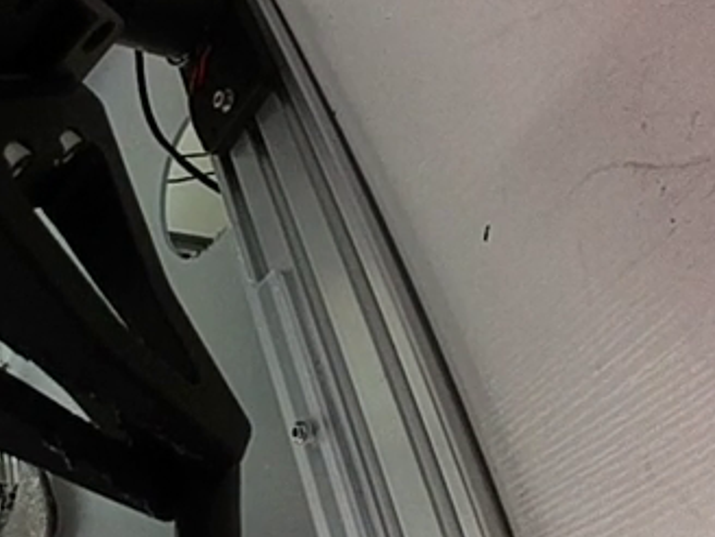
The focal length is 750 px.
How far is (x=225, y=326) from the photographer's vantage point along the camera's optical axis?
1.383ft

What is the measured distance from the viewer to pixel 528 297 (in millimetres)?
279

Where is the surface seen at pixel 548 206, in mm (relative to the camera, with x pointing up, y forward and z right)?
(23, 277, 72)

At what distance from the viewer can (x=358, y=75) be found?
37.2 centimetres

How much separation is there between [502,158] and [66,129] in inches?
8.05

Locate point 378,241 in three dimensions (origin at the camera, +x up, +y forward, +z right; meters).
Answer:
(0.012, 0.338, 0.009)

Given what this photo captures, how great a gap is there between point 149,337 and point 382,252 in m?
0.21

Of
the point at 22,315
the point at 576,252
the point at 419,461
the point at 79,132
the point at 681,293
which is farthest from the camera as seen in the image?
the point at 419,461

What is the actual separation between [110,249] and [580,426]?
18.1 cm

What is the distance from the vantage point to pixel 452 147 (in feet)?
1.04

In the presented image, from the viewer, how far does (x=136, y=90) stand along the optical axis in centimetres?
56.8

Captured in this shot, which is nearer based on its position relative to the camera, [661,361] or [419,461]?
[661,361]

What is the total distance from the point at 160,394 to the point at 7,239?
3.5 cm

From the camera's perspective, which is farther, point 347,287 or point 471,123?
point 347,287

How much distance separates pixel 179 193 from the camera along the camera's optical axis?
0.48 metres

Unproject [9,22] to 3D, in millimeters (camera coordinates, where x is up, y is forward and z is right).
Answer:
(43, 113, -57)

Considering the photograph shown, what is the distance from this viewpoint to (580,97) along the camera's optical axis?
0.27m

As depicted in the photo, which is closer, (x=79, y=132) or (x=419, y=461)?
(x=79, y=132)

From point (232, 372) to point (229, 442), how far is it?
11.43 inches

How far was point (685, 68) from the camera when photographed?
238 millimetres

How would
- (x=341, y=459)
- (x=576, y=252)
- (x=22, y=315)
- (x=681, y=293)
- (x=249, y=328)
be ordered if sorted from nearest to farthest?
(x=22, y=315) < (x=681, y=293) < (x=576, y=252) < (x=341, y=459) < (x=249, y=328)

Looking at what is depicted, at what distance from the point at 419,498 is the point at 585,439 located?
7.4 cm

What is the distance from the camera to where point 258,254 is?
0.40 metres
